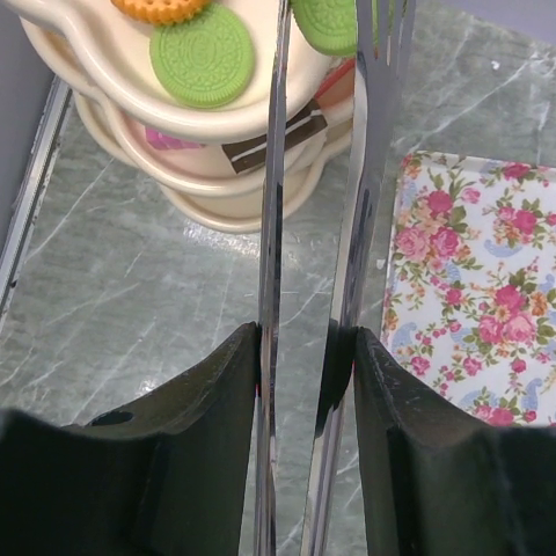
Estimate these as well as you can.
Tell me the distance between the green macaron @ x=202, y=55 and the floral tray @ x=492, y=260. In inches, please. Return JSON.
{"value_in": 13.9}

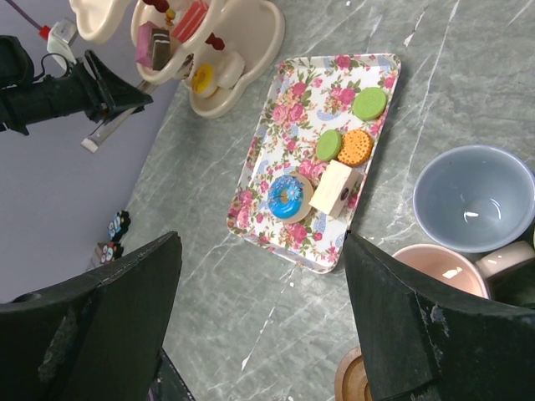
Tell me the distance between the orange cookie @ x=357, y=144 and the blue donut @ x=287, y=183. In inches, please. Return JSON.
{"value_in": 4.1}

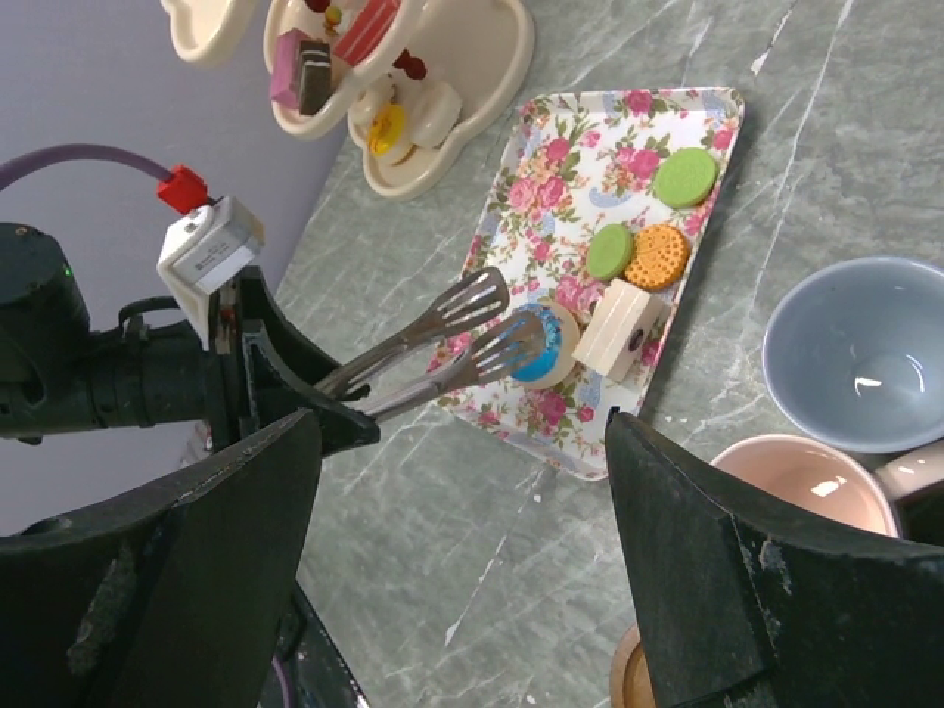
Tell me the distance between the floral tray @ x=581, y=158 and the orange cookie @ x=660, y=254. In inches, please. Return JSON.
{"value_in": 5.2}

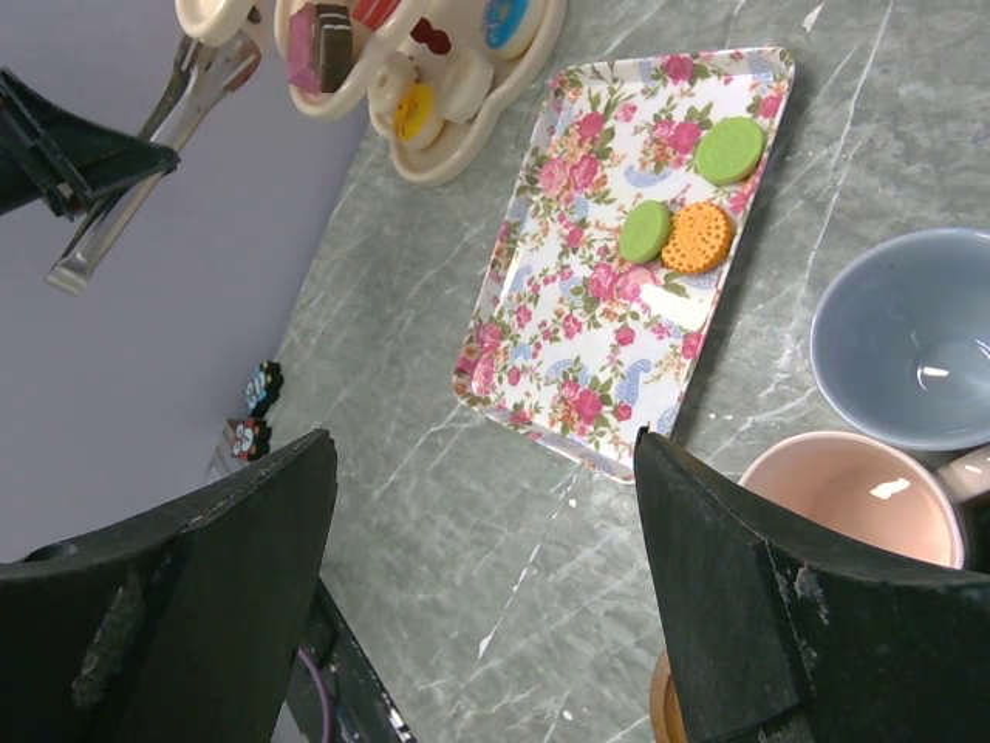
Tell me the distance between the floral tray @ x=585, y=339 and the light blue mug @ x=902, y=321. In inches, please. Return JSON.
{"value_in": 8.8}

